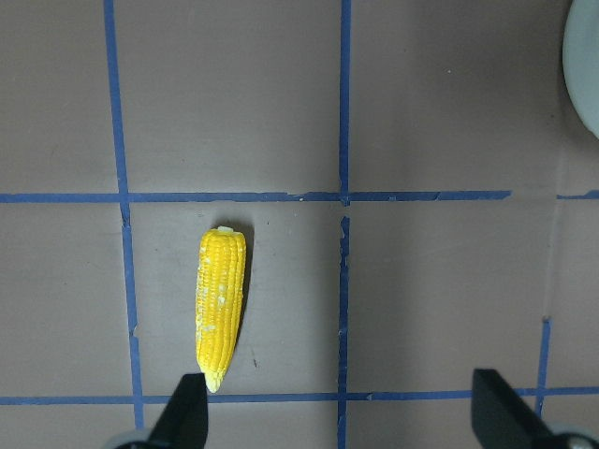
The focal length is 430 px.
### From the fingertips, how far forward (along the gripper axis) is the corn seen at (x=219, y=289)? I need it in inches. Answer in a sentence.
The forward distance from the fingertips along the gripper's axis to the corn seen at (x=219, y=289) is 10.8 in.

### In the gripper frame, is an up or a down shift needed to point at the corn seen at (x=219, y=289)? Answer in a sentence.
In the gripper frame, the vertical direction toward the corn seen at (x=219, y=289) is down.

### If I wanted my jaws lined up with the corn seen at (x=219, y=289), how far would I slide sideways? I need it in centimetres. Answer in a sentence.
The TCP must translate sideways to align with the corn seen at (x=219, y=289), by 9.8 cm left.

